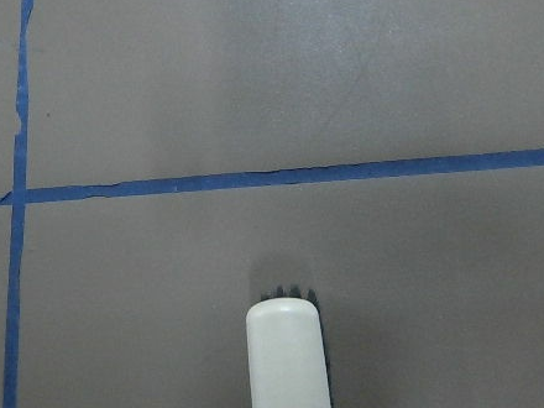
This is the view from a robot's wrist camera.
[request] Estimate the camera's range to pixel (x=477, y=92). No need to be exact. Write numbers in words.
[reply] Three hundred fifty-eight millimetres
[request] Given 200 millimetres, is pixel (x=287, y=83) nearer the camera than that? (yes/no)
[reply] No
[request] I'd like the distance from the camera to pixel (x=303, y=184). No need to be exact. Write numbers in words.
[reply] Three hundred sixty-five millimetres
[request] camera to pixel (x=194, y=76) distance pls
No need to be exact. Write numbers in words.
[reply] Three hundred eighty-four millimetres
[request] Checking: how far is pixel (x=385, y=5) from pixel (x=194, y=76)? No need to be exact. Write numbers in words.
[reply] One hundred thirty-five millimetres
